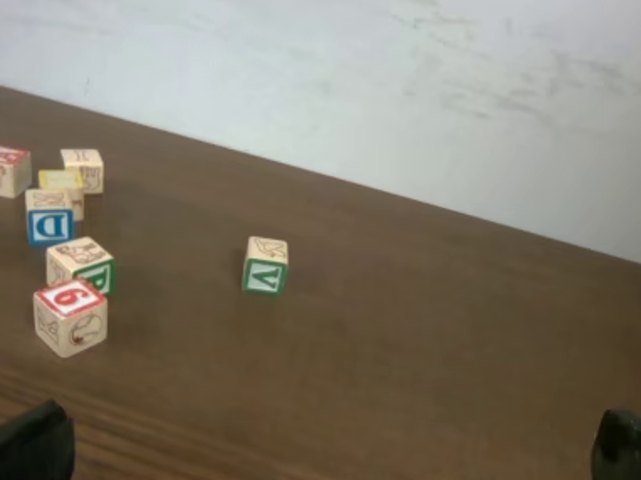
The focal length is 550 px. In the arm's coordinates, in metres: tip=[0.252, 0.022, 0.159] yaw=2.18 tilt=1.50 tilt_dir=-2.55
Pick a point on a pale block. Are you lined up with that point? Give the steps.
Pale block: pixel (69, 304)
Spot straight below the gripper: below the image
Offset right in the image ≈ -0.122 m
Offset up in the image ≈ 0.184 m
Image right, in the arm's axes = (cos(yaw), sin(yaw)) = (cos(2.18), sin(2.18)) = (-0.572, 0.820)
Image up, in the arm's axes = (-sin(yaw), cos(yaw)) = (-0.820, -0.572)
Move = offset right × image right + offset up × image up = -0.122 × (-0.572, 0.820) + 0.184 × (-0.820, -0.572) = (-0.081, -0.205) m
New position = tip + move = (0.252, 0.022) + (-0.081, -0.205) = (0.171, -0.183) m
Distance to move = √((-0.081)² + (-0.205)²) = 0.220 m
Lined up (within 0.02 m)? 0.220 ≥ 0.02, so no
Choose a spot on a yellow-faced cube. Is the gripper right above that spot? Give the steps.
Yellow-faced cube: pixel (54, 178)
Spot straight below the gripper: below the image
Offset right in the image ≈ -0.192 m
Offset up in the image ≈ 0.322 m
Image right, in the arm's axes = (cos(yaw), sin(yaw)) = (cos(2.18), sin(2.18)) = (-0.572, 0.820)
Image up, in the arm's axes = (-sin(yaw), cos(yaw)) = (-0.820, -0.572)
Move = offset right × image right + offset up × image up = -0.192 × (-0.572, 0.820) + 0.322 × (-0.820, -0.572) = (-0.154, -0.342) m
New position = tip + move = (0.252, 0.022) + (-0.154, -0.342) = (0.098, -0.320) m
Distance to move = √((-0.154)² + (-0.342)²) = 0.375 m
Lined up (within 0.02 m)? 0.375 ≥ 0.02, so no
